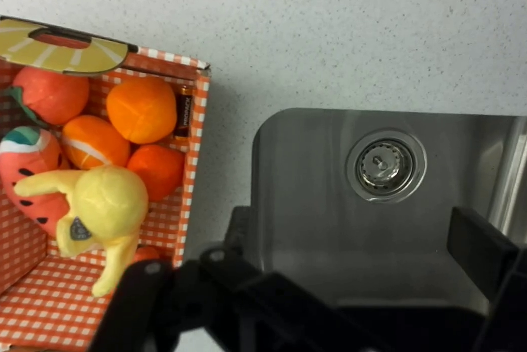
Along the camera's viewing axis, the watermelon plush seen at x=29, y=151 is 268 mm out.
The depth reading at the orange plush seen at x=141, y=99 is 291 mm.
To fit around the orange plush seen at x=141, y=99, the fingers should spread 54 mm.
